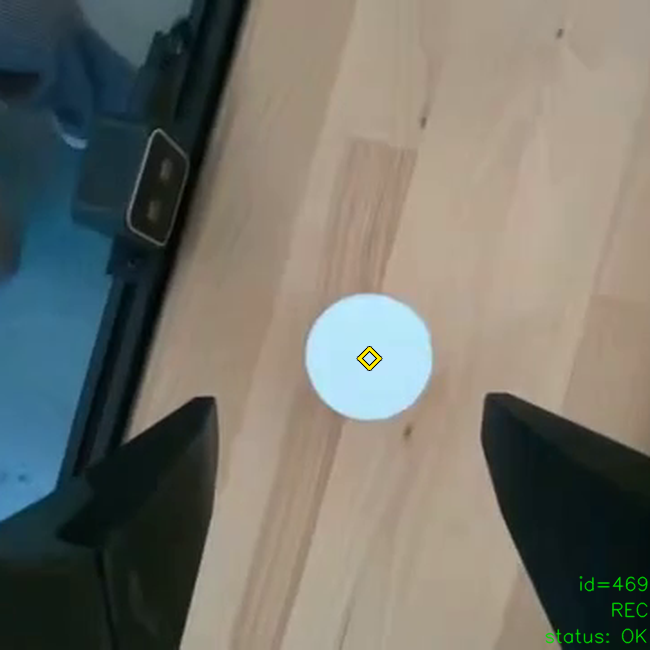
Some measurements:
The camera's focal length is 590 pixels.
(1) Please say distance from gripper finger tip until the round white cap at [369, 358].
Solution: About 3.9 inches.
